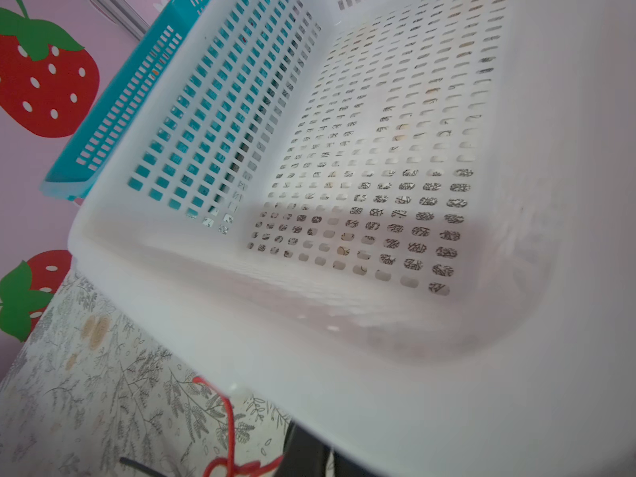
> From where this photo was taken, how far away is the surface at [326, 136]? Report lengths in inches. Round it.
That's 9 inches.
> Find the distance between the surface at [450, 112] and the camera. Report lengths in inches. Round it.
That's 7 inches.
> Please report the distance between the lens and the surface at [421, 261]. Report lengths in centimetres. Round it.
Roughly 15 centimetres from the viewpoint.
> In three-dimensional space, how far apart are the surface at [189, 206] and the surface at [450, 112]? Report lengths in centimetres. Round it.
Best guess: 21 centimetres.
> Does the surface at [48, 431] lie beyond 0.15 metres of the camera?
Yep.
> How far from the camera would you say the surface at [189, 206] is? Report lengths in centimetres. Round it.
Estimated at 22 centimetres.
